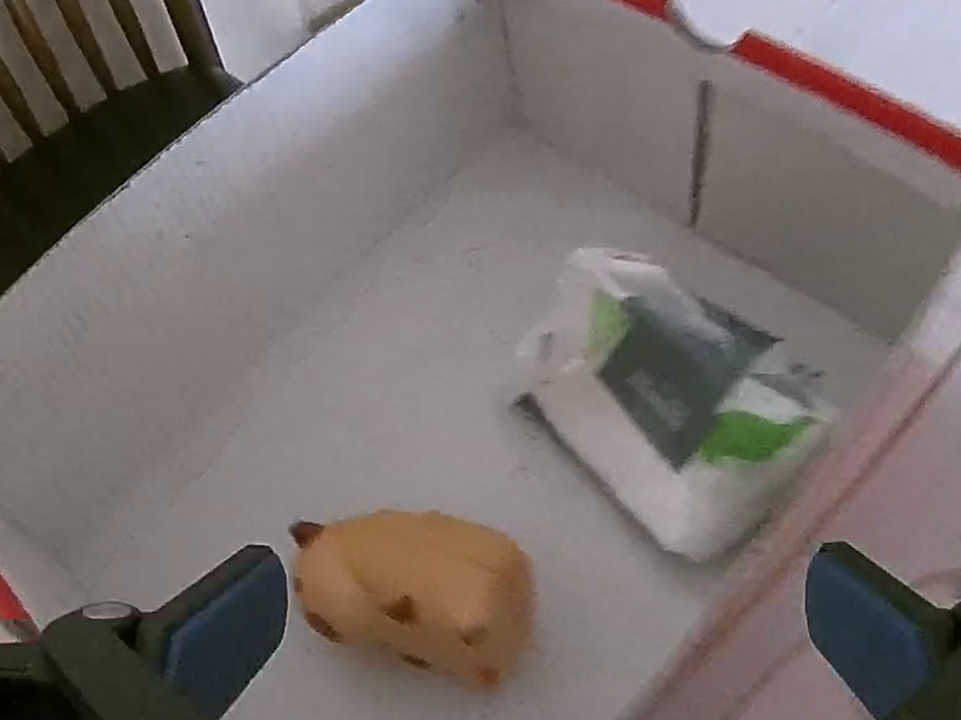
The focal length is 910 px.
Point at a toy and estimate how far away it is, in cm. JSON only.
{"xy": [422, 605], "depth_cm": 24.0}
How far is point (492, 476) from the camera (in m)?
0.308
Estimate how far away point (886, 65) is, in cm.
40.4
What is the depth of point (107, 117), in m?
0.925
